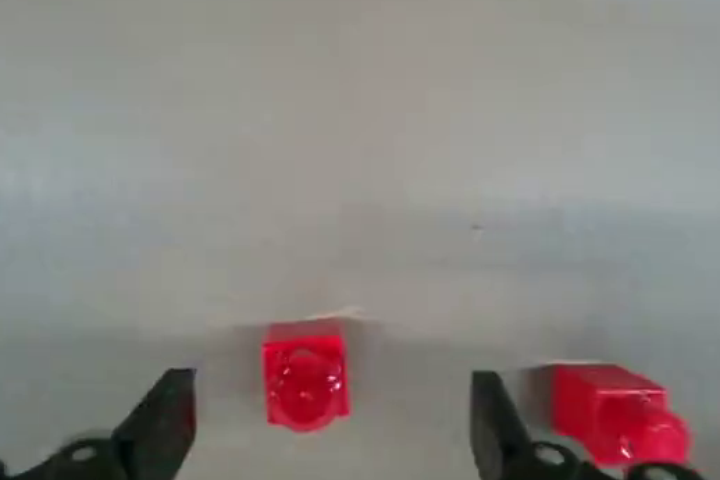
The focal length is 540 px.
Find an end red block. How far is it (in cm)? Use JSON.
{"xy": [307, 381], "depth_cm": 19.5}
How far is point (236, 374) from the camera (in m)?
0.237
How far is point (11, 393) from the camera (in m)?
0.230
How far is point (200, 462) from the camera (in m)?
0.236
